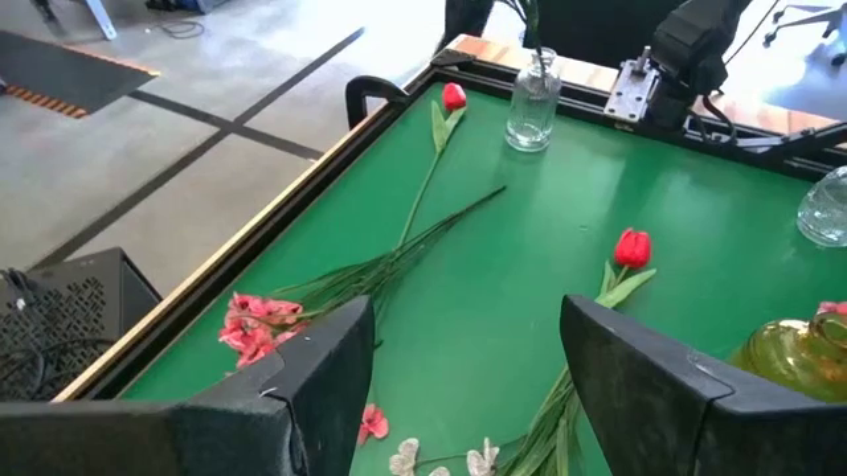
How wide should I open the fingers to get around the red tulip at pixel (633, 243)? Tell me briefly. Something like 0.035 metres.
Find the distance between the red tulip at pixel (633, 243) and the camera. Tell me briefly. 0.453 metres from the camera.
